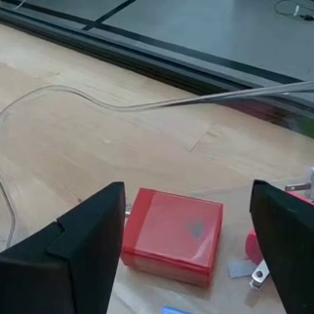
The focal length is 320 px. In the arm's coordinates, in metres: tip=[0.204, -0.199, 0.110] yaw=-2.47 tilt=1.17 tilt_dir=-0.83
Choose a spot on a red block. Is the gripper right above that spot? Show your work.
Red block: pixel (171, 234)
Spot straight below the gripper: (201, 305)
Error right in the picture: about -0.013 m
Error up in the picture: about 0.030 m
Picture right, in the arm's axes = (cos(yaw), sin(yaw)) = (cos(-2.47), sin(-2.47)) = (-0.783, -0.622)
Picture up, in the arm's axes = (-sin(yaw), cos(yaw)) = (0.622, -0.783)
Move = error right * picture right + error up * picture up = -0.013 * (-0.783, -0.622) + 0.030 * (0.622, -0.783) = (0.029, -0.015) m
Target = tip + move = (0.204, -0.199) + (0.029, -0.015) = (0.233, -0.214) m
Distance to move = sqrt(0.029^2 + (-0.015)^2) = 0.033 m
Lined up (within 0.02 m)? 0.033 >= 0.02, so no
